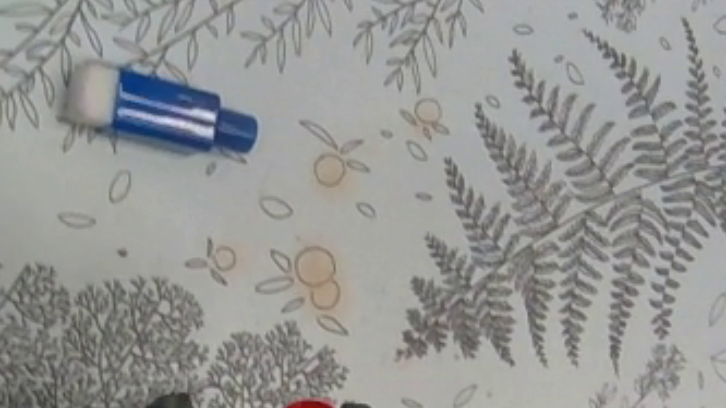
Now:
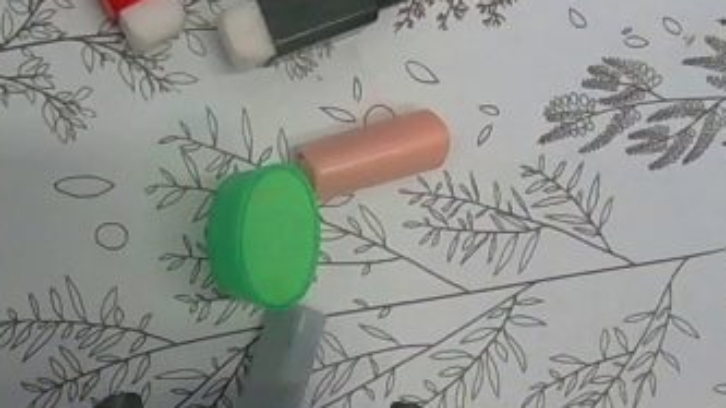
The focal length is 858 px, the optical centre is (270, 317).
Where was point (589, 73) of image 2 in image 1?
out of view
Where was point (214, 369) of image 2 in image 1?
[57, 4]
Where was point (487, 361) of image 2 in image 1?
out of view
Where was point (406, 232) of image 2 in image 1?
out of view
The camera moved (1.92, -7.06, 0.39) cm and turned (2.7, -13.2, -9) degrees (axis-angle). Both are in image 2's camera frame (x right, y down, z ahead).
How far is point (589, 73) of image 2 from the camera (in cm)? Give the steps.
In image 1: out of view, so can't triangulate
Depth ≈ 19.4 cm
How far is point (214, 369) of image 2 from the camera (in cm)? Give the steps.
In image 1: (57, 4)
Lens distortion: small
Corrected for the turn = (57, 4) rotated by (-2.7, 13.2, 9) degrees = (306, 43)
Shift in y = 43 − 369 = -326 px
Pixels from centre = 43 − 317 = -274 px
Depth = (focal length × move down − pixels from centre × move ahead) ÷ shift = (858 × (-7.06) − (-274) × 0.39) ÷ (-326) = (-6057.48 − (-106.86)) ÷ (-326) = -5950.62 ÷ (-326) = 18.3 cm
